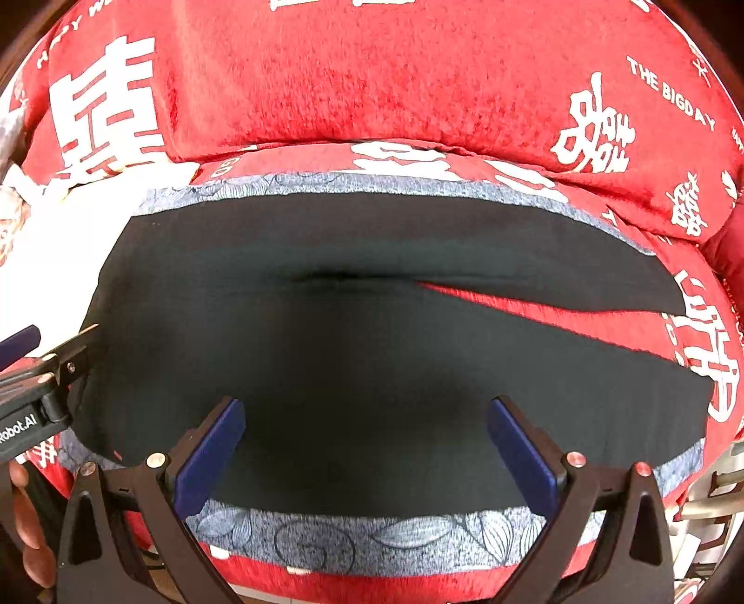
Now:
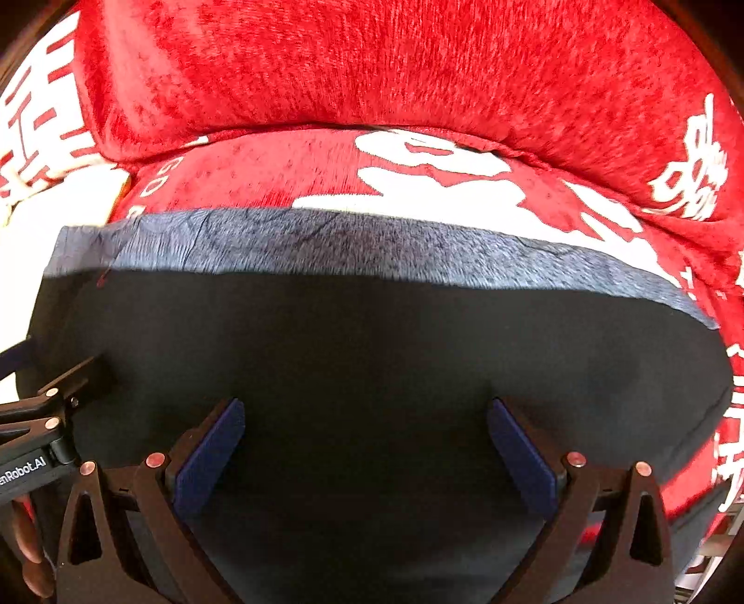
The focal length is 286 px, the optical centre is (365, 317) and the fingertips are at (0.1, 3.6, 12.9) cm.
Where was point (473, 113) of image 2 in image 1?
[417, 125]
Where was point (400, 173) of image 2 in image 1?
[377, 161]
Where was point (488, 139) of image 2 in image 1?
[430, 141]
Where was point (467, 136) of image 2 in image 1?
[417, 141]
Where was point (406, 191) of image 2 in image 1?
[381, 168]
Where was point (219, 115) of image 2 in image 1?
[266, 130]
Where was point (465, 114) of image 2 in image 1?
[412, 127]
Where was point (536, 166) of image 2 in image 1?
[466, 155]
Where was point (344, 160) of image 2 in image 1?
[345, 157]
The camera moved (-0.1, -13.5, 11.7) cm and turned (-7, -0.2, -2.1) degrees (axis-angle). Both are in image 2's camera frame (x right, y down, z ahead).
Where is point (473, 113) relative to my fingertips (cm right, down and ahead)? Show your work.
Match in image 1: (417, 125)
Lens distortion: too large to triangulate
Depth ≈ 16.7 cm
Right of the camera ≈ 8.3 cm
Down from the camera ≈ -15.7 cm
From the fingertips = (right, down, depth) - fingertips = (8.3, -15.7, 16.7) - (0.1, 3.6, 12.9) = (8.2, -19.3, 3.8) cm
Would closing now pinch that exact spot? no
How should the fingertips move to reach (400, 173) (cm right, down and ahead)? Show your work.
Match in image 1: (377, 161)
Lens distortion: too large to triangulate
Depth ≈ 18.2 cm
Right of the camera ≈ 2.5 cm
Down from the camera ≈ -10.1 cm
From the fingertips = (right, down, depth) - fingertips = (2.5, -10.1, 18.2) - (0.1, 3.6, 12.9) = (2.4, -13.7, 5.3) cm
Would closing now pinch that exact spot? no
